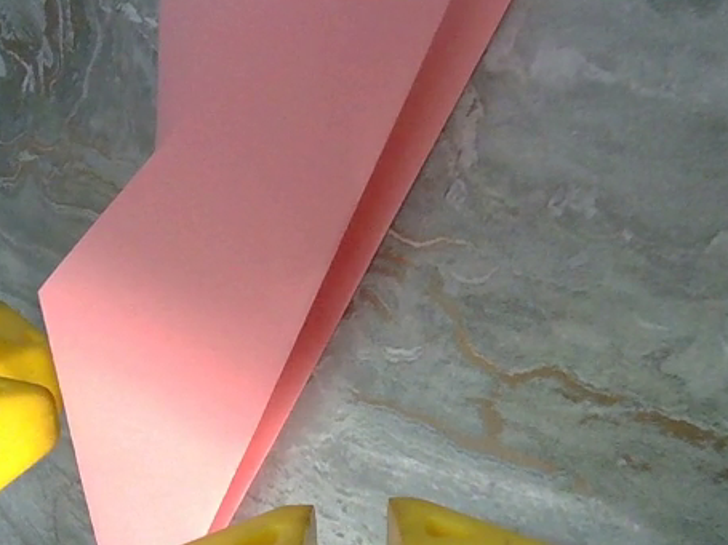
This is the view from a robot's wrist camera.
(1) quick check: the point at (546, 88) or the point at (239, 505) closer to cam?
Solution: the point at (546, 88)
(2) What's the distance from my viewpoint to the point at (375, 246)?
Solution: around 0.120 m
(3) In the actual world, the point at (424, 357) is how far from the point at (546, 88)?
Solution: around 0.051 m
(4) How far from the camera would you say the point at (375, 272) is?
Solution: around 0.122 m
